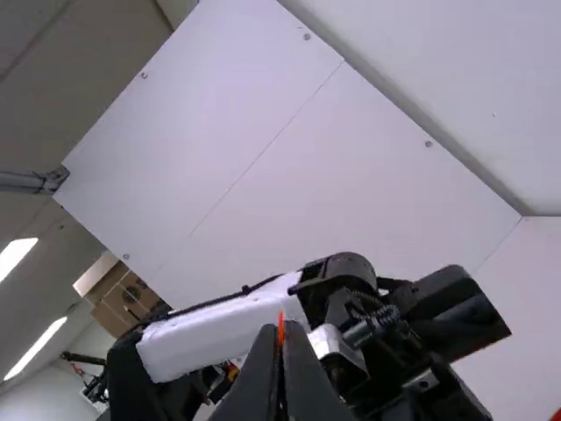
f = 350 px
Looking at this photo, would you say the spot at pixel (394, 152) is nearer to the camera than the spot at pixel (67, 231)?

yes

Looking at this photo, would you say the spot at pixel (319, 207) is nearer to the camera than the spot at pixel (11, 240)?

yes

Let me know the depth of the spot at pixel (484, 134).

76.0 centimeters

40 centimeters — is the spot at pixel (287, 148) closer than that to the camera?

no

50 centimeters: is the spot at pixel (325, 146) farther than that from the camera?

yes

What's the distance between the spot at pixel (394, 152) and the spot at pixel (484, 134)?

20.1 centimeters

How much distance lies between the spot at pixel (287, 148) and the spot at pixel (319, 207), point to point?

17.0 centimeters

